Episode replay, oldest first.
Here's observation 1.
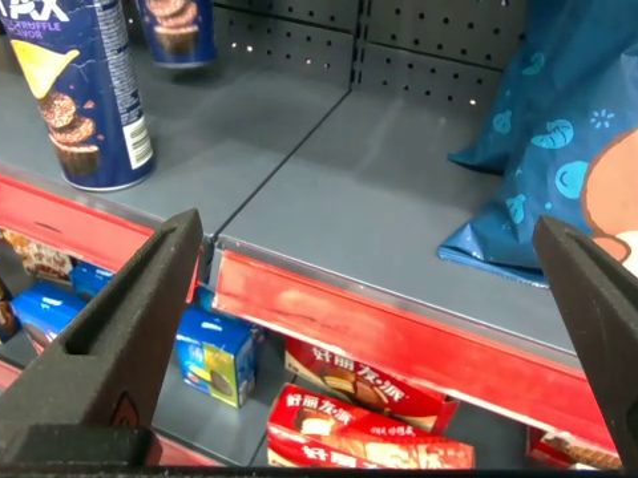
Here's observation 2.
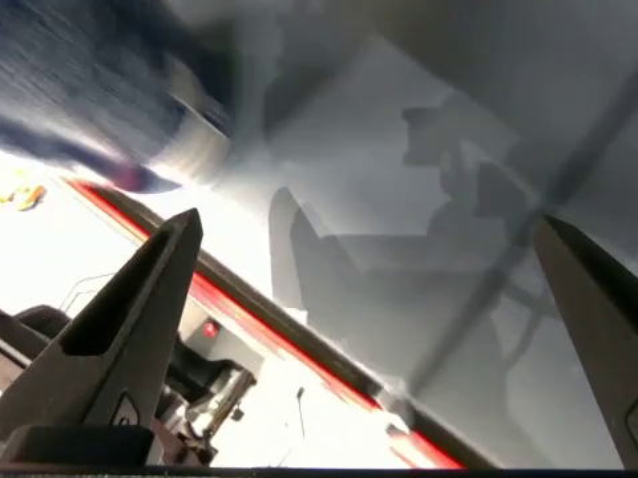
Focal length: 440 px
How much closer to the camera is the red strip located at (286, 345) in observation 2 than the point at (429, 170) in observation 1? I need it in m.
0.163 meters
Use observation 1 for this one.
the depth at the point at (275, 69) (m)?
0.489 meters
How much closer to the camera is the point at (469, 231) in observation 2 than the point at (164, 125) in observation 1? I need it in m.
0.204 meters
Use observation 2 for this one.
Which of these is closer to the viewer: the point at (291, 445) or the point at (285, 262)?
the point at (285, 262)
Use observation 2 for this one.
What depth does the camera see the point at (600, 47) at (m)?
0.187 meters
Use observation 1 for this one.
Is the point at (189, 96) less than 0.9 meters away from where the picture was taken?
yep
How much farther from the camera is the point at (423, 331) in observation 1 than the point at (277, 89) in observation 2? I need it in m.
0.050 meters
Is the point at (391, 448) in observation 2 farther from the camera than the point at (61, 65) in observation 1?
nope
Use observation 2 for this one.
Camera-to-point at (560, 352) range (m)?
0.182 meters
